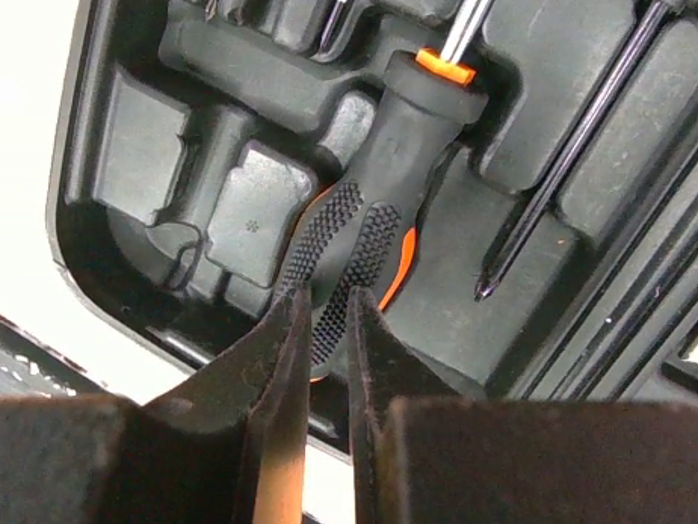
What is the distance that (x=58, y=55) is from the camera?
16.9cm

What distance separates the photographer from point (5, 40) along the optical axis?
0.172 m

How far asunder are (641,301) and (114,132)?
132mm

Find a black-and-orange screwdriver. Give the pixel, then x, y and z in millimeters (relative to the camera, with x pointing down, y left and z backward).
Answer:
[401, 163], at (-21, -11, -127)

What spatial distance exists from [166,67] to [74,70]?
0.069ft

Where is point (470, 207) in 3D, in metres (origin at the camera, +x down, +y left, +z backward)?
(-0.013, -0.028, -0.135)

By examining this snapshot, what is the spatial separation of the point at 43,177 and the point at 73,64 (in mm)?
66

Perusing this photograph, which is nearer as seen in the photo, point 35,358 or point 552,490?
point 552,490

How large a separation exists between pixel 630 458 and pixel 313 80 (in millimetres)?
118

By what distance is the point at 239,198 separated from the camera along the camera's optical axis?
146mm

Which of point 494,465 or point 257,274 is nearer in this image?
point 494,465

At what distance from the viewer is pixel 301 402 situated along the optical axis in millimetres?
86

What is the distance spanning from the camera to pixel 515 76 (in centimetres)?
11.8

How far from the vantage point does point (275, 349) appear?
0.329ft

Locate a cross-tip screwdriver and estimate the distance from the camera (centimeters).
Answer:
(559,150), 12.3 centimeters

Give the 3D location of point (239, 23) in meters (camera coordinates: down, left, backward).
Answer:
(-0.053, 0.024, -0.127)

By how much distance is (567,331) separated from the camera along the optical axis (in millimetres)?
142

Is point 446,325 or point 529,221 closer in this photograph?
point 529,221

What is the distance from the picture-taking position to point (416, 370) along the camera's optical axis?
3.58 inches
